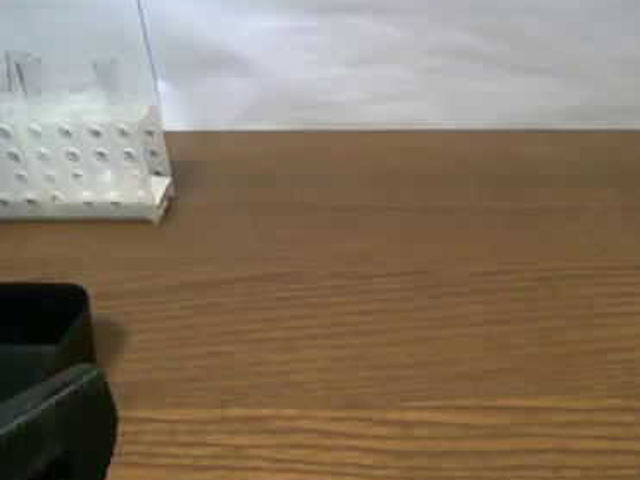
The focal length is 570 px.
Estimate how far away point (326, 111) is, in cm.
61.9
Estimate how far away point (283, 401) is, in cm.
31.1
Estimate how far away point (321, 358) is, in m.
0.339
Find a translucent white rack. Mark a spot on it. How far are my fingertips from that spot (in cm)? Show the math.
Where the fingertips would meet: at (389, 395), depth ≈ 9.8 cm
Translucent white rack: at (54, 154), depth ≈ 42.2 cm
Ahead = object depth − fingertip depth = 42.2 − 9.8 = 32.4 cm
Right of the fingertips ≈ -25.1 cm
Down from the fingertips ≈ -8.4 cm
Straight-line distance = √(ahead² + right² + down²) = √(32.4² + (-25.1)² + (-8.4)²) = 41.8 cm
